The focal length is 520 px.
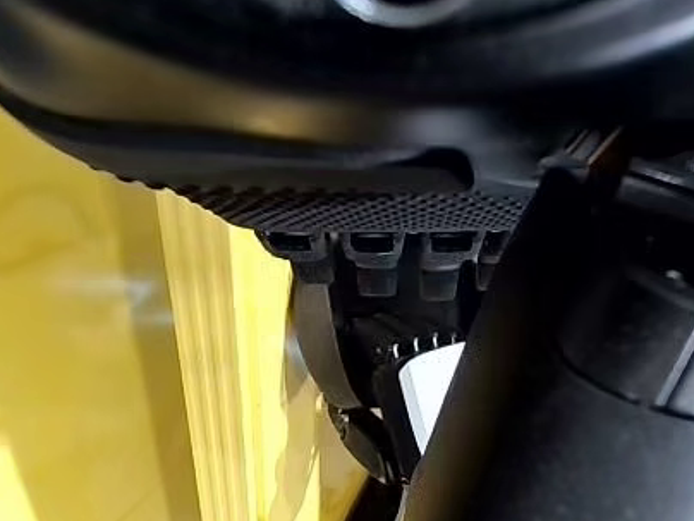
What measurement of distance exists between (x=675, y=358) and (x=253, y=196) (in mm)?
70

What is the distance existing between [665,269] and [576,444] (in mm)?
24

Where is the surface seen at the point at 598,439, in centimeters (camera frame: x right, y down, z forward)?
(3.0, 2.2, 5.8)

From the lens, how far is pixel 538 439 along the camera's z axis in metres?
0.06

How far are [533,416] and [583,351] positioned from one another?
0.43 inches

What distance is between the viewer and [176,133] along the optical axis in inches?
2.61

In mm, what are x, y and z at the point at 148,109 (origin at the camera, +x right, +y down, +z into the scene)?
(-21, -16, 64)

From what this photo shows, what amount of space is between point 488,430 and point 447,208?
38mm

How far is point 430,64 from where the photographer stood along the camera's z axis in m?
0.05

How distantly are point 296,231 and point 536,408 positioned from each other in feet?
0.21

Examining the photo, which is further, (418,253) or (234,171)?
(418,253)

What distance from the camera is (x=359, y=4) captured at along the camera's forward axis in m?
0.05

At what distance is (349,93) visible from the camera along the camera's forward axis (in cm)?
5.6

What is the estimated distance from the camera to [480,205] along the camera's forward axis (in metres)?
0.08

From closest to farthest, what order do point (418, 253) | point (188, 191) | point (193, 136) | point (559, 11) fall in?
point (559, 11), point (193, 136), point (188, 191), point (418, 253)

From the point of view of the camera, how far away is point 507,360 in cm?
6.4

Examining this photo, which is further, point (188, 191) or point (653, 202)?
point (188, 191)

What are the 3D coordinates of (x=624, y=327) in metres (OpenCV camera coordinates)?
(0.030, 0.007, 0.053)

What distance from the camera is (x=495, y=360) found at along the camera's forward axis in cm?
6.7

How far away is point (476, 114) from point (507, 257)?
0.02 meters

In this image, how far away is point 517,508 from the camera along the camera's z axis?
0.07m

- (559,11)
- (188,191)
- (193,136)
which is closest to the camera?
(559,11)

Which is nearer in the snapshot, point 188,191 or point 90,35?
point 90,35
